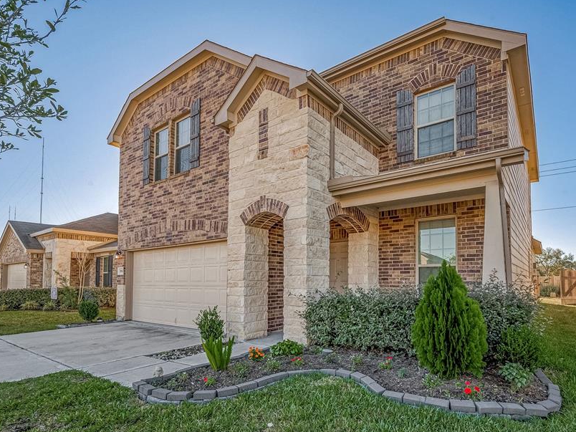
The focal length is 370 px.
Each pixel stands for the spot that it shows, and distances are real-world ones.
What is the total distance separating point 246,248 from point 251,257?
0.22 metres

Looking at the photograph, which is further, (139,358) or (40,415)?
(139,358)

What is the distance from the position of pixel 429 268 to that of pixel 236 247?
4117 mm

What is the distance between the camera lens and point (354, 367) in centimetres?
480

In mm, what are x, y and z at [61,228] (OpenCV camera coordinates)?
(-10554, 565, 18010)

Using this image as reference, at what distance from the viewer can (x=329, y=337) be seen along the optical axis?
238 inches

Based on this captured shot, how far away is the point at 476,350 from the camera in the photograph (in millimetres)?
4022

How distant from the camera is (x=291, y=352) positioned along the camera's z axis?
18.5 ft

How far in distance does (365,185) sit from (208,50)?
5587 millimetres

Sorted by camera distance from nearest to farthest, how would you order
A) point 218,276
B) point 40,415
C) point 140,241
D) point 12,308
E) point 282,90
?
point 40,415 → point 282,90 → point 218,276 → point 140,241 → point 12,308

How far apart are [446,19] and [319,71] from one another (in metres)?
4.10

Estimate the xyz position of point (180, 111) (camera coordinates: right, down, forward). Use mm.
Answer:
(-2876, -2840, 10216)

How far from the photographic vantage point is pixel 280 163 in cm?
702

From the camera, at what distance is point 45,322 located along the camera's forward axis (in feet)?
36.8

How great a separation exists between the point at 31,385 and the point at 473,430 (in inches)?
200

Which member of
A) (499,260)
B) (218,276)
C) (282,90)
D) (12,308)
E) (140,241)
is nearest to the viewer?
(499,260)

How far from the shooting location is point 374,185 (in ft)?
21.7

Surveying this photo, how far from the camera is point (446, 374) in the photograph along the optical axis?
4075 mm

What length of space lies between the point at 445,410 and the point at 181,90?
31.9ft

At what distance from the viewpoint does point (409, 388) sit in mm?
4004

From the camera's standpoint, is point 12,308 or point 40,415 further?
point 12,308

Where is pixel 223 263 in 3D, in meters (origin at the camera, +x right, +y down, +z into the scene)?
(-1.47, 1.09, 8.67)

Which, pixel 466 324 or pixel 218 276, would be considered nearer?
pixel 466 324
